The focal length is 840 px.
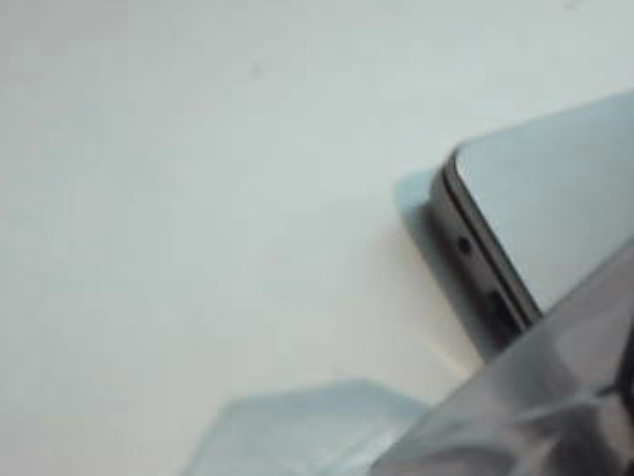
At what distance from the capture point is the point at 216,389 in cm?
18.5

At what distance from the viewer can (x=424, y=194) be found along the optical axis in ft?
0.768

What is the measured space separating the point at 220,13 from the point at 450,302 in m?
0.100

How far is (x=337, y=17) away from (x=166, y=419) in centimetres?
13.4

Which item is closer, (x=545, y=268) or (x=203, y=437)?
(x=203, y=437)

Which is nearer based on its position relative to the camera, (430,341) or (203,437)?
(203,437)

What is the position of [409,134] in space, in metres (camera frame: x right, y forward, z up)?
(0.027, 0.244, 0.030)

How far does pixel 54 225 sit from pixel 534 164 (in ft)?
0.395

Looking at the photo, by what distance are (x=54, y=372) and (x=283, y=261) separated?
5.9cm

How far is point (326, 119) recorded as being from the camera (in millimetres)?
235

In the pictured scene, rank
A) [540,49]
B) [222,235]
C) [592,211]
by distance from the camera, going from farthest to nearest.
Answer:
[540,49] → [592,211] → [222,235]

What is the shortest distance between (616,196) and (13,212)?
0.154 m

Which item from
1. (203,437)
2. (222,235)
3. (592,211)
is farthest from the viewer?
(592,211)

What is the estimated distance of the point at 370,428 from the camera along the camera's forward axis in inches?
7.61

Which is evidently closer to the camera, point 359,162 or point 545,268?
point 545,268

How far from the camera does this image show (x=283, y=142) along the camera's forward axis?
0.739ft

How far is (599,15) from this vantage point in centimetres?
31.1

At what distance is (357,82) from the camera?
24.7cm

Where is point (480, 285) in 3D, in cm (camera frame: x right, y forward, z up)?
(4.2, 21.5, -1.2)

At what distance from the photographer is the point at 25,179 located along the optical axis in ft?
0.636

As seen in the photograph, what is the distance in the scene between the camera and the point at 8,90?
0.204 meters

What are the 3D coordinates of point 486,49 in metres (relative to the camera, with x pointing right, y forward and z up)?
(0.055, 0.276, 0.061)

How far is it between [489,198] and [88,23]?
0.108 meters
